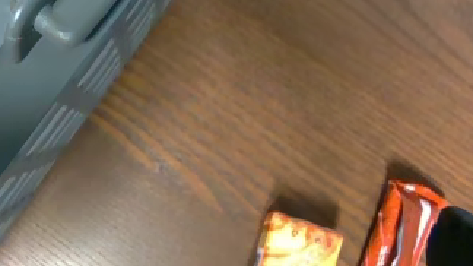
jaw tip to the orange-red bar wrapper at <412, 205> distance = 12.1 in
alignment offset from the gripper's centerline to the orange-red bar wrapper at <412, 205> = 6.2 in to the right / 6.9 in down
